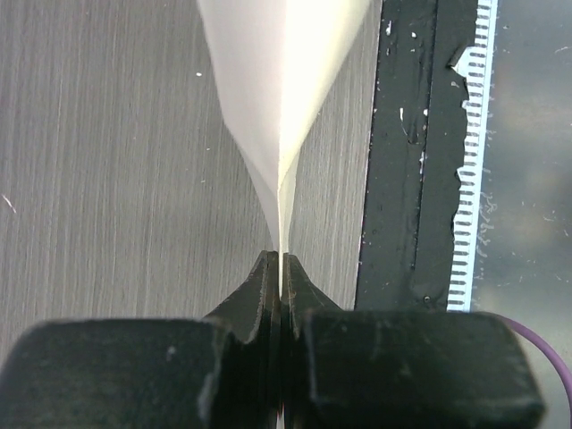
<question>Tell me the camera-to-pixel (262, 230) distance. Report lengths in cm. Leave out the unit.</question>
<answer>37.6</answer>
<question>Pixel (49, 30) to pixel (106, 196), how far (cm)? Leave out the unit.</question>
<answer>18.3</answer>
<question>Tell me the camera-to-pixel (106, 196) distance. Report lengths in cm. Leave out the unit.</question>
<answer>36.7</answer>
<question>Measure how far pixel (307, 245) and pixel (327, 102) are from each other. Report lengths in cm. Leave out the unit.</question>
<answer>15.6</answer>
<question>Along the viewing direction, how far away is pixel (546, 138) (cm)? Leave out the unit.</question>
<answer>38.7</answer>
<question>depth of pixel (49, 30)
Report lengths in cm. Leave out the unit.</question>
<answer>36.4</answer>
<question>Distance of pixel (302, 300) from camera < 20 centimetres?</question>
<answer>Yes</answer>
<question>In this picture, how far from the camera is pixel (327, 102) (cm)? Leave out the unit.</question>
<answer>37.8</answer>
